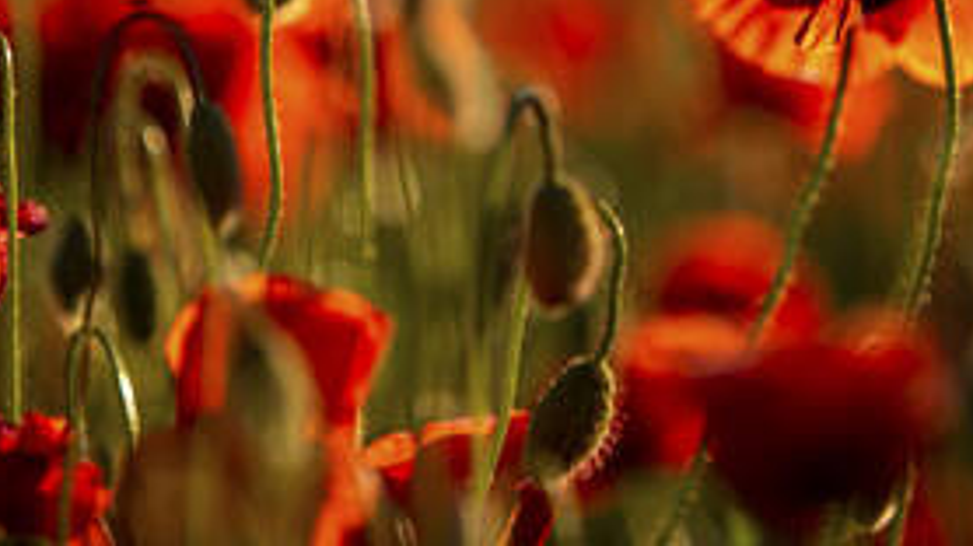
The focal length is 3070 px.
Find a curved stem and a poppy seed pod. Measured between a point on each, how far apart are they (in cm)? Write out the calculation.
Curved stem: at (264, 33), depth: about 43.6 cm
Poppy seed pod: at (561, 246), depth: about 45.0 cm
Offset in the image plane: about 5.3 cm
Depth offset = 45.0 - 43.6 = 1.4 cm
Distance = sqrt(offset in the image plane^2 + depth offset^2) = sqrt(5.3^2 + 1.4^2) = 5.5 cm
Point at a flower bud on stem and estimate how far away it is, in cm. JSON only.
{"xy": [8, 194], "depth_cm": 43.0}
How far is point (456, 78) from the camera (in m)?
0.581
